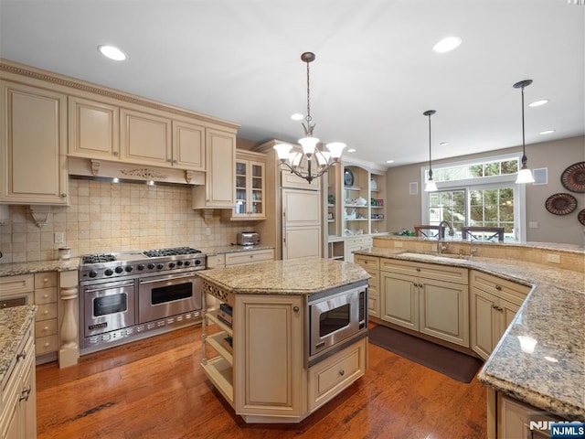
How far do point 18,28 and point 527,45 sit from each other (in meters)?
3.62

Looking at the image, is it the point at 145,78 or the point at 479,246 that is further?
the point at 479,246

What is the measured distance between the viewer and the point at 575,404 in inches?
26.2

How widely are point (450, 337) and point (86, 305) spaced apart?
12.0 feet

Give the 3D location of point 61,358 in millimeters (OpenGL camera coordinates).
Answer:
(-2100, -1260, -2330)

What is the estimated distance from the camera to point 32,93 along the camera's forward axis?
228 centimetres

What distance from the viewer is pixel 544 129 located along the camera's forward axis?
3.80 m

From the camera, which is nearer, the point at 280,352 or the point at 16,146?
the point at 280,352

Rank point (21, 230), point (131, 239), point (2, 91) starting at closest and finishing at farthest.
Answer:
point (2, 91), point (21, 230), point (131, 239)

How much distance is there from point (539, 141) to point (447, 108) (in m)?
2.81

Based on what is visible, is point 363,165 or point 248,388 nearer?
point 248,388

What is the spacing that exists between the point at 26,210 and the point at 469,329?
4588 mm

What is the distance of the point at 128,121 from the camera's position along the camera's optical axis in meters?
2.77

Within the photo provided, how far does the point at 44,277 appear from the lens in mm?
2322

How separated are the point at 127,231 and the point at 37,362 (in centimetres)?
146

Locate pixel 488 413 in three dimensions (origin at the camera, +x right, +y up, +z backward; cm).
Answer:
(64, -63, -83)

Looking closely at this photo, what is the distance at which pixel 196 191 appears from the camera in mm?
3539

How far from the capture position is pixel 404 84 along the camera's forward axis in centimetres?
249

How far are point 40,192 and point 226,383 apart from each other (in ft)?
7.78

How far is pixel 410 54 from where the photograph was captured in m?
2.02

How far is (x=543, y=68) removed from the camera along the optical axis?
7.23 feet

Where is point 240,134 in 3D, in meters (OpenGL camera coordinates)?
(-0.81, 1.32, -4.00)

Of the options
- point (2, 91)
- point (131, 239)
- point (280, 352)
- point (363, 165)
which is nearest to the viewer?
point (280, 352)
